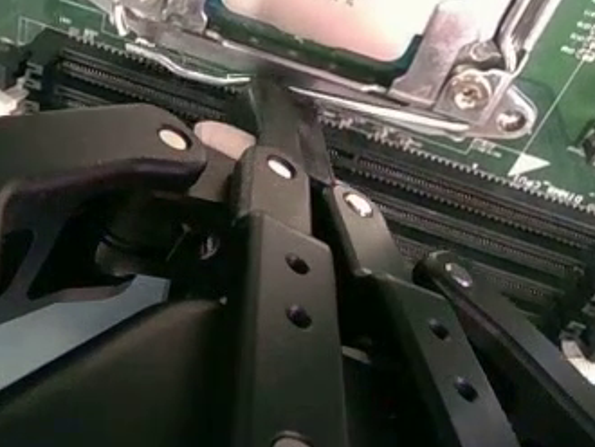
### Distance of pixel 565,240 from the lens? Report lengths in inches. Tell me briefly.
Pixel 565,240 appears at a camera distance of 6.9 inches.

### is pixel 458,193 nearer to camera compared to pixel 334,31
no

### What's the camera depth reading for pixel 271,428? Report lengths in inches. Tell me briefly.
In this image, the depth of pixel 271,428 is roughly 2.6 inches.

### Give me the range from the camera to pixel 29,60. Report lengths in inches. Tell me briefly.
From the lens, pixel 29,60 is about 5.8 inches away.

### How far off is pixel 399,56 from whoever took this picture? Report lengths in inches. Tell me briefly.
Along the camera's viewing axis, pixel 399,56 is 5.7 inches out.

### how far away is pixel 399,56 from pixel 565,240
Report lengths in inches. Tell me briefly.
In the real scene, pixel 565,240 and pixel 399,56 are separated by 2.5 inches, point to point.

### Next, the distance between pixel 334,31 and pixel 128,273. Report lengths in inches. Tell me briefly.
The distance from pixel 334,31 to pixel 128,273 is 2.5 inches.

